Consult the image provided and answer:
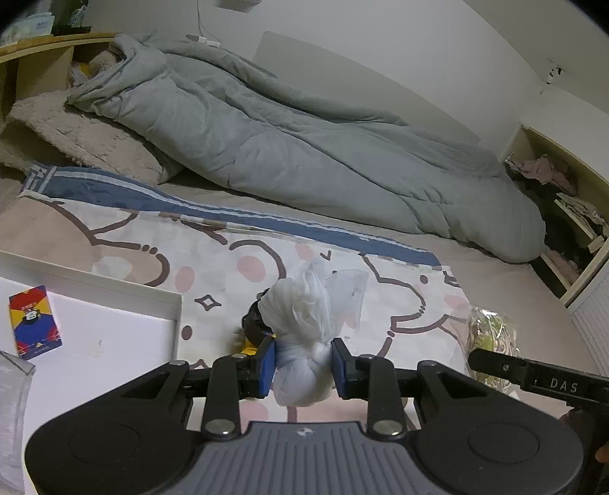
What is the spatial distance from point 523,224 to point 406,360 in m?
1.013

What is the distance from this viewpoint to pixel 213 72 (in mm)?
569

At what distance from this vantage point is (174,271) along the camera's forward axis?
0.381 m

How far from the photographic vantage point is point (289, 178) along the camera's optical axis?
61.2 cm

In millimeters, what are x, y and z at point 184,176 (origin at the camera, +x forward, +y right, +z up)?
(604, -284, 243)

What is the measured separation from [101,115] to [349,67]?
0.891m

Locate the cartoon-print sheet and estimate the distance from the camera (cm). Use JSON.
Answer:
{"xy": [228, 263], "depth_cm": 42.1}

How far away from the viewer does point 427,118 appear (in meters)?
1.029

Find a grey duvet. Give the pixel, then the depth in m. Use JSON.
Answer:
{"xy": [305, 145], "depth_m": 0.650}

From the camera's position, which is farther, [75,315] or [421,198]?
[421,198]

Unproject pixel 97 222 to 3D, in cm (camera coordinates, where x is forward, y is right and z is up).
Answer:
(36.4, -33.4, 9.0)

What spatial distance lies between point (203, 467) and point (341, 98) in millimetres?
1161

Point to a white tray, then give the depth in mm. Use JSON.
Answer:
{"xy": [114, 331], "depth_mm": 282}

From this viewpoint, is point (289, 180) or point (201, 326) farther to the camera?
point (289, 180)

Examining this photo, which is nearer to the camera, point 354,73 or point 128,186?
point 128,186

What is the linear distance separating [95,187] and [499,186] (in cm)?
143.4

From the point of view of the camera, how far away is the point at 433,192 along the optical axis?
757mm

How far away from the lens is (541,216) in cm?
96.5

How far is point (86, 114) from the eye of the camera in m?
0.357

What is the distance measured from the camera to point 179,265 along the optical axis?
390mm

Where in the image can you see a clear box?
(13,381)

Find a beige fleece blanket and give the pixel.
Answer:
(76, 133)
